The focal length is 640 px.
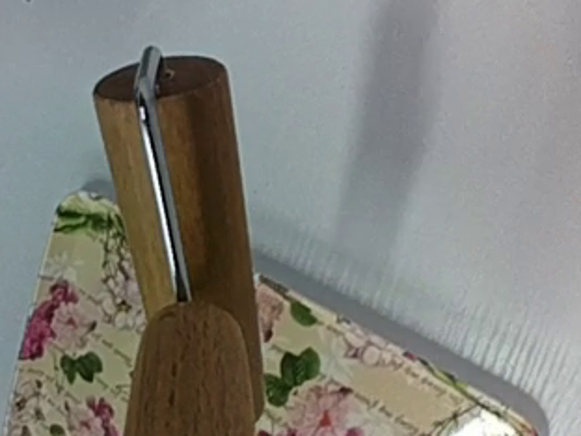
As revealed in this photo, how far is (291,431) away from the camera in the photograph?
315mm

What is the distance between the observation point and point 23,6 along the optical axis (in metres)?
0.396

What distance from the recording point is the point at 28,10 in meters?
0.394

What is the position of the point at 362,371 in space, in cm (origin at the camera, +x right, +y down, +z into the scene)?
(3.5, 7.3, 30.1)

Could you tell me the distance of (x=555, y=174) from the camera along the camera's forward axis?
0.875 feet

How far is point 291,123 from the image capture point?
31.8cm

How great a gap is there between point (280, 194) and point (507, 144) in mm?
114

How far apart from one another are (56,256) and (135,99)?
0.281 m

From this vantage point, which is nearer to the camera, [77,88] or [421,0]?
[421,0]

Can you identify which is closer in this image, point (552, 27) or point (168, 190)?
point (168, 190)

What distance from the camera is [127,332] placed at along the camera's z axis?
14.04 inches

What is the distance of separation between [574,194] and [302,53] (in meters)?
0.146

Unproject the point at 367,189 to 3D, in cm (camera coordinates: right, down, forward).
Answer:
(3.7, -1.4, 30.3)

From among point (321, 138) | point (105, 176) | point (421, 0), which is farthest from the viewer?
point (105, 176)

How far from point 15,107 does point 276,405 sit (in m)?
0.259

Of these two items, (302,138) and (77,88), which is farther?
(77,88)

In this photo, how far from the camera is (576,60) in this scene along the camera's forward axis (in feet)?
0.859

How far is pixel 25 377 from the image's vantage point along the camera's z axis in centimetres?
38.6

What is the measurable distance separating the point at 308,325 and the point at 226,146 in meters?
0.192

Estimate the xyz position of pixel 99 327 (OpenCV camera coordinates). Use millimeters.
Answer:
(-113, 64, 366)

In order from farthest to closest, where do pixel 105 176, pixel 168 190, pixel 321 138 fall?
pixel 105 176, pixel 321 138, pixel 168 190

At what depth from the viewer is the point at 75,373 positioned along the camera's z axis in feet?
1.236

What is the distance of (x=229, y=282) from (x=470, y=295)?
0.170 m
